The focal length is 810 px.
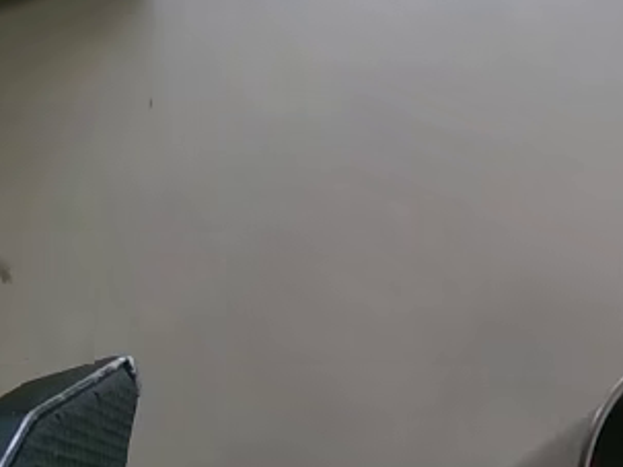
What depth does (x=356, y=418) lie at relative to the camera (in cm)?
18.9

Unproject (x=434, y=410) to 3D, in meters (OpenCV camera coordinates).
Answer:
(0.030, 0.043, 0.194)

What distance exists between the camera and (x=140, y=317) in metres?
0.192

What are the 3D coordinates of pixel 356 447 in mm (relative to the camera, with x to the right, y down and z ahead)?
(11, 50, 185)

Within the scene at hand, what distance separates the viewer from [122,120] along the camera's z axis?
217mm

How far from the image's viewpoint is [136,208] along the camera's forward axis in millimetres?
206

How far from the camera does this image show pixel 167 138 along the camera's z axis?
21.8cm

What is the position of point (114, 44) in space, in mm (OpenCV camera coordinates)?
(-53, -50, 228)

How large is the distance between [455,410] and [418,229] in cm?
5.1

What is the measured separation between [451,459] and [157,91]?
0.403 ft

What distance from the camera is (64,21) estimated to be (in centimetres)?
22.8

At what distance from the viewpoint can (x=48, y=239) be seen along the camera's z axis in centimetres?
19.7

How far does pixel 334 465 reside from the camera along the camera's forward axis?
0.182 meters

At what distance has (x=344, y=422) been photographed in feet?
0.617
